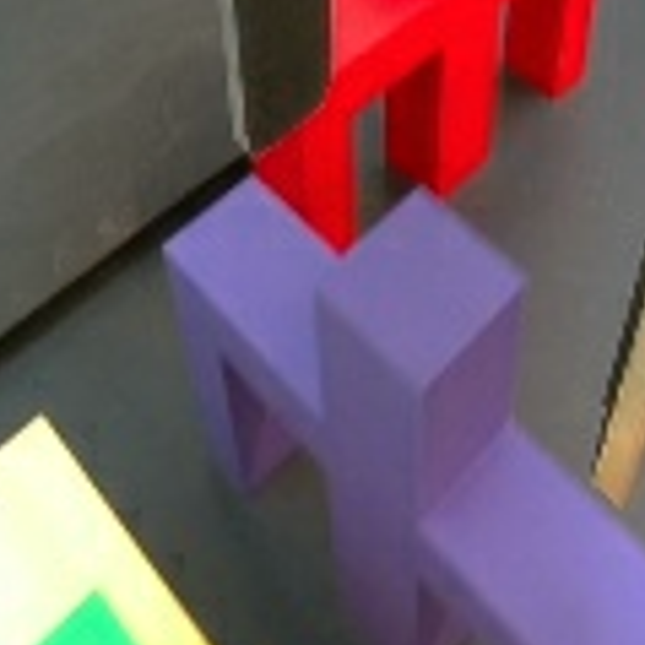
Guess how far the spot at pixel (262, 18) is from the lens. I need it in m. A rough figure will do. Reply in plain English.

Measured from the camera, the spot at pixel (262, 18) is 0.15 metres away.

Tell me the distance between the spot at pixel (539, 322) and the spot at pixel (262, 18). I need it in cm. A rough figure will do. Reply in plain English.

A straight line from the spot at pixel (539, 322) to the spot at pixel (262, 18) would be 18 centimetres long.

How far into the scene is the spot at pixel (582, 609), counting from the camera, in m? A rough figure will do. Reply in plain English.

The spot at pixel (582, 609) lies at roughly 0.16 metres from the camera.

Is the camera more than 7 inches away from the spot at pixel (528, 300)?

yes

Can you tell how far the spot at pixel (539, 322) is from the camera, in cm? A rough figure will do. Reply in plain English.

The range from the camera to the spot at pixel (539, 322) is 30 centimetres.

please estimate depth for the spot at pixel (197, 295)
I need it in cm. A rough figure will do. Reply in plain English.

Seen from the camera, the spot at pixel (197, 295) lies at a depth of 22 centimetres.

